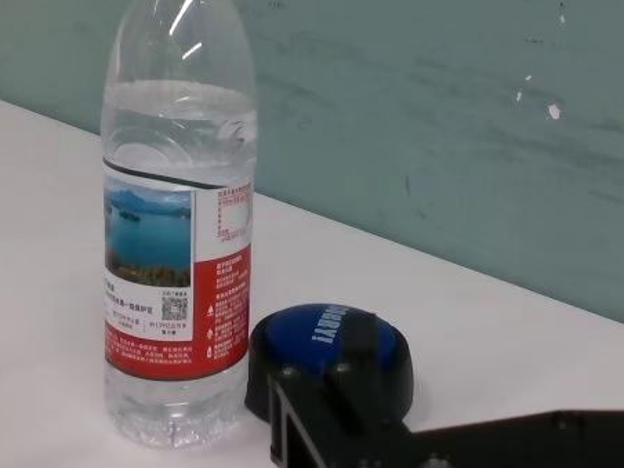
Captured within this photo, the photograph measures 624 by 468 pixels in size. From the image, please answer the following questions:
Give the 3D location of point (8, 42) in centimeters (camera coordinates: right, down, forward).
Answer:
(-34.0, -21.6, 94.9)

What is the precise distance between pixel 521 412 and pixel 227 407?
6.01 inches

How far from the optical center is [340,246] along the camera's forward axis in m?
0.621

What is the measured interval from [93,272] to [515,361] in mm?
269

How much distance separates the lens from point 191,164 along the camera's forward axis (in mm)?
326

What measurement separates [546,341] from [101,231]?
321 millimetres

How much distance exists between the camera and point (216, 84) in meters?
0.328

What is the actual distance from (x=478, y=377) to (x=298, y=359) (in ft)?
0.398

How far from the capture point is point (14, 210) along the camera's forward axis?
64.0 cm

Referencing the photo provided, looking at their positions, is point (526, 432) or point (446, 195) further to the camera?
point (446, 195)

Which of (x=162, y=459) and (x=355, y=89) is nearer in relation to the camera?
(x=162, y=459)

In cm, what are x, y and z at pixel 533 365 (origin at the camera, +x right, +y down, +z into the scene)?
(12.5, 7.4, 47.3)

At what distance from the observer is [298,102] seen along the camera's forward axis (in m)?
0.678

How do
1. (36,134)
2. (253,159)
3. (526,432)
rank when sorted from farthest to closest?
(36,134) → (253,159) → (526,432)

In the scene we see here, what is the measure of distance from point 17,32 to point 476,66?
58.3cm

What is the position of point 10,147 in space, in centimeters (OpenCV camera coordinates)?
(-28.5, -8.3, 80.2)

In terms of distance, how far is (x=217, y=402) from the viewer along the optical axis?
36.9cm

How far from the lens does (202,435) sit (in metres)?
0.370

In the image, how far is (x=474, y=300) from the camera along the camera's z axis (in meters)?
0.549

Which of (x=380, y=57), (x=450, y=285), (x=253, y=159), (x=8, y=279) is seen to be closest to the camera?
(x=253, y=159)

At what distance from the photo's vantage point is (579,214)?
53.8cm

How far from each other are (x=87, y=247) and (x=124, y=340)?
0.246 metres

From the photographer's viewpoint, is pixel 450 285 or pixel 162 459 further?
pixel 450 285
